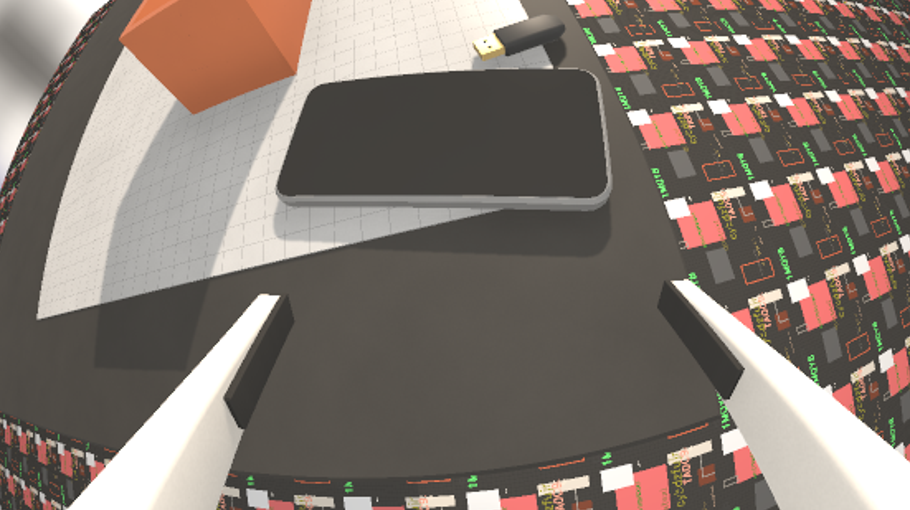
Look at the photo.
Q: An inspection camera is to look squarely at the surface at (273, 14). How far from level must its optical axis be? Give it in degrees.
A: 0 degrees
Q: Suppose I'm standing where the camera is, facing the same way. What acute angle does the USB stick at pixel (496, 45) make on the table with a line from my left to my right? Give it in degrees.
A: 21 degrees
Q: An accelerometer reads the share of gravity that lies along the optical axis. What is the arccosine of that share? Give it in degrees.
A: 22 degrees
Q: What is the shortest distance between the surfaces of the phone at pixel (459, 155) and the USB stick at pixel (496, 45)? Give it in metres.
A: 0.010 meters
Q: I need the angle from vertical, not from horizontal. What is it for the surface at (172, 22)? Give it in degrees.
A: 0 degrees
